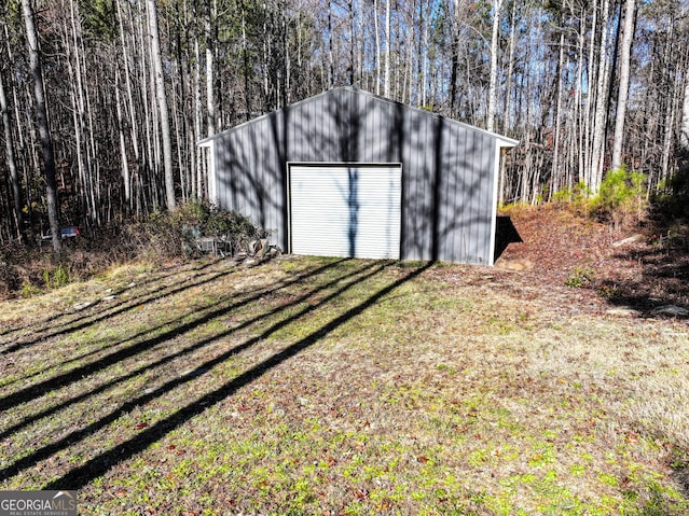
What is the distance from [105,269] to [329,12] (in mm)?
16305

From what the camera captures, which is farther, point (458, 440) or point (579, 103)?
point (579, 103)

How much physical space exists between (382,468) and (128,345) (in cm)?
370

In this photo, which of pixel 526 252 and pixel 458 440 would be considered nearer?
pixel 458 440

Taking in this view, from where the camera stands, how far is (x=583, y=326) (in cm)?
508

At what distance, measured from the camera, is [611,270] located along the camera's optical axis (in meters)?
7.27

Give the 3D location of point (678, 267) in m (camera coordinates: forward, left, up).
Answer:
(6.81, -5.58, -0.16)

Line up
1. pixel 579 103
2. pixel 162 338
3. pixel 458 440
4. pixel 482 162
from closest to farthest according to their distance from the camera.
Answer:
pixel 458 440, pixel 162 338, pixel 482 162, pixel 579 103

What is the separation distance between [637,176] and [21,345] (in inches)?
483

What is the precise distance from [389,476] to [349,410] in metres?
0.85

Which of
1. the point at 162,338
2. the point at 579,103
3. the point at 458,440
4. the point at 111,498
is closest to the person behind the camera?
the point at 111,498

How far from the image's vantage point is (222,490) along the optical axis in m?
2.54

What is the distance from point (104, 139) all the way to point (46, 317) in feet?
56.2

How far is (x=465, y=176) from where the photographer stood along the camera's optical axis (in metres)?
8.75

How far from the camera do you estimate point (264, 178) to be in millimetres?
9901

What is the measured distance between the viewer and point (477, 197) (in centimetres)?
874

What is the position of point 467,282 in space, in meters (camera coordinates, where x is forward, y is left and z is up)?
(7.47, -2.25, -0.45)

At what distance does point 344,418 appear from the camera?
3.32m

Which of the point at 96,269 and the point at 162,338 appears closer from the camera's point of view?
the point at 162,338

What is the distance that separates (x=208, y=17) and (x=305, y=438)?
600 inches

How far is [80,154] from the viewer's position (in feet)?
49.5

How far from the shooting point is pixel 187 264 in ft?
29.6

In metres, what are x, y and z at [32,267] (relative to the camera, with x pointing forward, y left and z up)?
(8.20, 6.25, -0.20)
